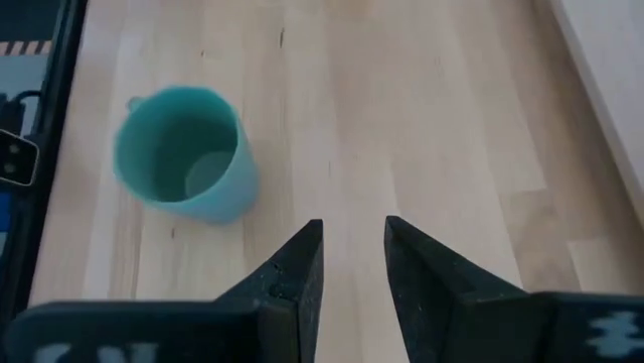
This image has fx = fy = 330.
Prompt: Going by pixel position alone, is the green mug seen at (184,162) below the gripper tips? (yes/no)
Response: No.

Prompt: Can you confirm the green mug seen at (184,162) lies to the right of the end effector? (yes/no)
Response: No.

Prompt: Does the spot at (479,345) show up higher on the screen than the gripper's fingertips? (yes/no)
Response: No.

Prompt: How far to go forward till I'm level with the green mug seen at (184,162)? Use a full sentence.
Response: To be level with the green mug seen at (184,162), the gripper must still advance 185mm.

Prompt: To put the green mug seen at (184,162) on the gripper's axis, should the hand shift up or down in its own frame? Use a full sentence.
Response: In the tool frame, the vertical direction toward the green mug seen at (184,162) is down.

